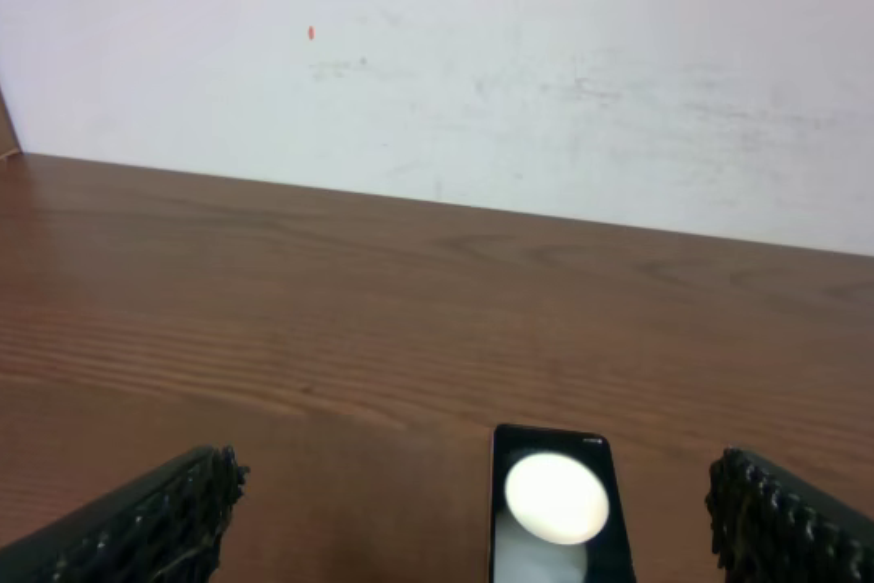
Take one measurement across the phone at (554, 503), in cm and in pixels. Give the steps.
Physical span ~ 7.0 cm
Opposite edges: (491, 503), (620, 503)
Span in pixels = 620 - 491 = 129 px
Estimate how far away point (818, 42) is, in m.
0.510
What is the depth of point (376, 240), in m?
0.514
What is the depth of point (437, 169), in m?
0.591
